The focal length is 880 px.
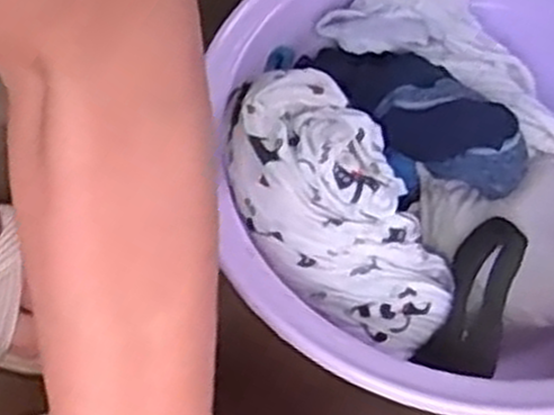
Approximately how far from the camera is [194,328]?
283 millimetres

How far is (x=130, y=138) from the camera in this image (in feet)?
0.829

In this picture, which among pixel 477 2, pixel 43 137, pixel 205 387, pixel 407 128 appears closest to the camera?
pixel 43 137

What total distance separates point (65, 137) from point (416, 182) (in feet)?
1.082

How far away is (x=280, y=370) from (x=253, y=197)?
0.381 ft

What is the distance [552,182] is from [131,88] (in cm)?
34.3

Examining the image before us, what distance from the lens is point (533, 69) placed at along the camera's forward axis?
608mm

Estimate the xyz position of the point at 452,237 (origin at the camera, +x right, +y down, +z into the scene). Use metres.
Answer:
(0.102, 0.018, 0.521)

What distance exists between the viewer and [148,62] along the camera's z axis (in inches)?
9.97

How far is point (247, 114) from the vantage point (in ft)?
1.532

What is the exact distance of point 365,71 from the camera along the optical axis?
0.558 metres

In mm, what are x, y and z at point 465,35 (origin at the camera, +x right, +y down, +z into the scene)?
(120, -110, 564)

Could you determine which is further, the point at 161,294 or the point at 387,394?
the point at 387,394

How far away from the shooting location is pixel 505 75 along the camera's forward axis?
0.580 meters

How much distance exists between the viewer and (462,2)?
55.9 centimetres

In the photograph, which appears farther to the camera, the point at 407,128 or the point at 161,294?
the point at 407,128

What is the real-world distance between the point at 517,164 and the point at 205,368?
29.3 centimetres

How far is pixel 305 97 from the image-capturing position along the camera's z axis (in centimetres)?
48.2

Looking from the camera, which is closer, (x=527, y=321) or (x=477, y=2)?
(x=527, y=321)

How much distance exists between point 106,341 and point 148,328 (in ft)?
0.043

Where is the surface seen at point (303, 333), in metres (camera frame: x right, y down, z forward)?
(0.013, 0.060, 0.427)

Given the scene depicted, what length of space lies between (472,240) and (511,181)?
0.043 metres

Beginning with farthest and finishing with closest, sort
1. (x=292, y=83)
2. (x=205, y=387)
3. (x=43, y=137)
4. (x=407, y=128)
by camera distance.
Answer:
1. (x=407, y=128)
2. (x=292, y=83)
3. (x=205, y=387)
4. (x=43, y=137)
